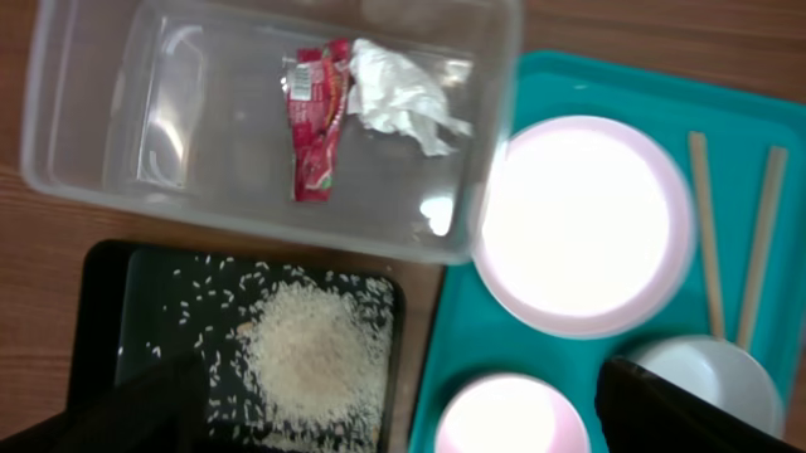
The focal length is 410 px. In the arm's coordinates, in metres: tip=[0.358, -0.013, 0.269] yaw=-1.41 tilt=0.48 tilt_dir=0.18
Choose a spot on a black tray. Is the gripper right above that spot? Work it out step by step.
Black tray: at (98, 371)
Going straight down, the gripper lands at: (405, 271)
Error right in the picture ≈ -0.273 m
Error up in the picture ≈ -0.092 m
Picture right, in the arm's axes = (cos(yaw), sin(yaw)) = (cos(-1.41), sin(-1.41)) = (0.160, -0.987)
Picture up, in the arm's axes = (-sin(yaw), cos(yaw)) = (0.987, 0.160)
Move = error right × picture right + error up × picture up = -0.273 × (0.160, -0.987) + (-0.092) × (0.987, 0.160) = (-0.134, 0.255) m
Goal = tip + move = (0.358, -0.013) + (-0.134, 0.255) = (0.224, 0.242) m
Distance to move = √((-0.134)² + 0.255²) = 0.288 m
Lined up (within 0.02 m)? 0.288 ≥ 0.02, so no
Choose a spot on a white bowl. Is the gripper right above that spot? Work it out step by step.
White bowl: at (583, 253)
Going straight down, the gripper lands at: (405, 271)
Error right in the picture ≈ 0.158 m
Error up in the picture ≈ 0.018 m
Picture right, in the arm's axes = (cos(yaw), sin(yaw)) = (cos(-1.41), sin(-1.41)) = (0.160, -0.987)
Picture up, in the arm's axes = (-sin(yaw), cos(yaw)) = (0.987, 0.160)
Move = error right × picture right + error up × picture up = 0.158 × (0.160, -0.987) + 0.018 × (0.987, 0.160) = (0.043, -0.153) m
Goal = tip + move = (0.358, -0.013) + (0.043, -0.153) = (0.401, -0.166) m
Distance to move = √(0.043² + (-0.153)²) = 0.159 m
Lined up (within 0.02 m)? 0.159 ≥ 0.02, so no
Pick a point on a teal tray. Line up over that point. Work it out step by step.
Teal tray: at (569, 86)
Going straight down, the gripper lands at: (405, 271)
Error right in the picture ≈ 0.145 m
Error up in the picture ≈ 0.167 m
Picture right, in the arm's axes = (cos(yaw), sin(yaw)) = (cos(-1.41), sin(-1.41)) = (0.160, -0.987)
Picture up, in the arm's axes = (-sin(yaw), cos(yaw)) = (0.987, 0.160)
Move = error right × picture right + error up × picture up = 0.145 × (0.160, -0.987) + 0.167 × (0.987, 0.160) = (0.188, -0.116) m
Goal = tip + move = (0.358, -0.013) + (0.188, -0.116) = (0.546, -0.129) m
Distance to move = √(0.188² + (-0.116)²) = 0.221 m
Lined up before the move (within 0.02 m)? 0.221 ≥ 0.02, so no
